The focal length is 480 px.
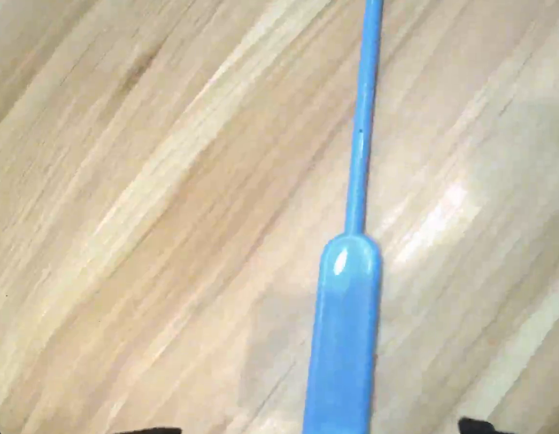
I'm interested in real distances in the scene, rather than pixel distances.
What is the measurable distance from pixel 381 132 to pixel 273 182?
0.045 meters

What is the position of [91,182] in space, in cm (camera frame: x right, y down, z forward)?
(-8.4, -1.7, 21.8)

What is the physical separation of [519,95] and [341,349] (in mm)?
115

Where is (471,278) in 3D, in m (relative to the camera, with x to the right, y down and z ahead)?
(0.066, 0.019, 0.156)

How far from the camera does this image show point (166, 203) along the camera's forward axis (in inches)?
7.95

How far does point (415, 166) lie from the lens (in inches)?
6.94

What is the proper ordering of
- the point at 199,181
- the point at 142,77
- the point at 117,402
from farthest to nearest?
the point at 142,77 → the point at 199,181 → the point at 117,402

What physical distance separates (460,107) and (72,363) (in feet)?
0.606

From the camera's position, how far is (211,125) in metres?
0.209

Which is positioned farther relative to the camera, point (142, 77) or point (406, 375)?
point (142, 77)

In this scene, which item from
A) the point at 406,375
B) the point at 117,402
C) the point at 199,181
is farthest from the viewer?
the point at 199,181

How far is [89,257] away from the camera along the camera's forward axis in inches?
8.04

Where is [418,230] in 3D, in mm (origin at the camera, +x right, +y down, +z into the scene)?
(49, 3, 167)

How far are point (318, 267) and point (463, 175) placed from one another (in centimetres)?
6.2

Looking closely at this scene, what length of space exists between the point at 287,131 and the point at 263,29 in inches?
2.12

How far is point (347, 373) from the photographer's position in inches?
6.04

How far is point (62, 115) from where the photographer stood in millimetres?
238

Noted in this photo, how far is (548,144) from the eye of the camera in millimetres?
165

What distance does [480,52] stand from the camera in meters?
0.186

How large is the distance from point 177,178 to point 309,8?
3.69 inches

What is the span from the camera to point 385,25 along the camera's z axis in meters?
0.202

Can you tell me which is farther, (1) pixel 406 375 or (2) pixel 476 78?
(2) pixel 476 78

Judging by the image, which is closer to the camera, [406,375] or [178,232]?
[406,375]
